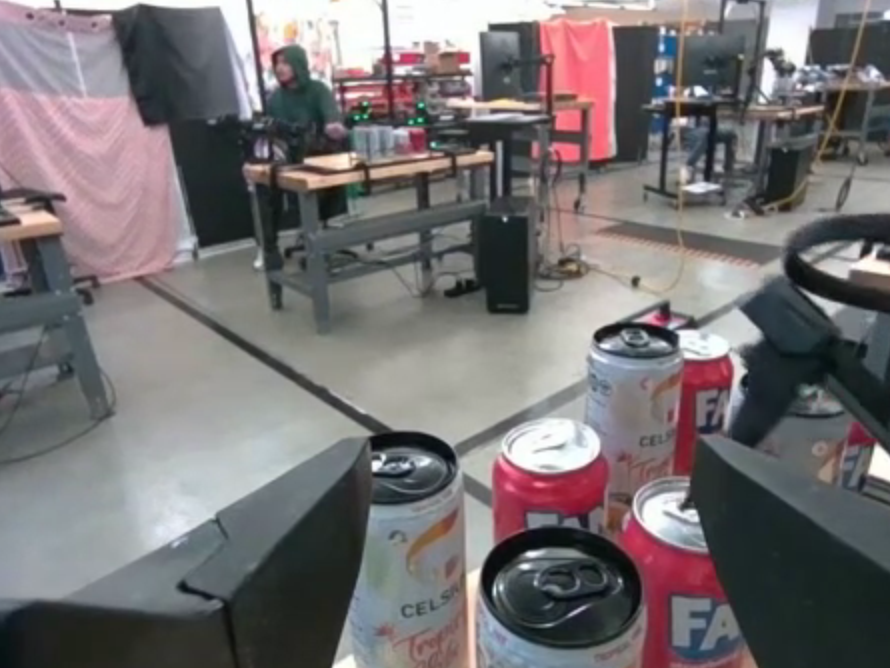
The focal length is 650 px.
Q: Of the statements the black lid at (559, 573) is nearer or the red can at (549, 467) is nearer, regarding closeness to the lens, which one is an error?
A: The red can is nearer
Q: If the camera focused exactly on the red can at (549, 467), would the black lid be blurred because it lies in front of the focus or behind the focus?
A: In front of the focus
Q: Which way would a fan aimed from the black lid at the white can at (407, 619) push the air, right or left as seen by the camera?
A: Left
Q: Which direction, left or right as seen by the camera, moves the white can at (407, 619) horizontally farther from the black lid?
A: Left
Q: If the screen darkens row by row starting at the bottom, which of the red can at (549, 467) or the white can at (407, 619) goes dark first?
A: The white can
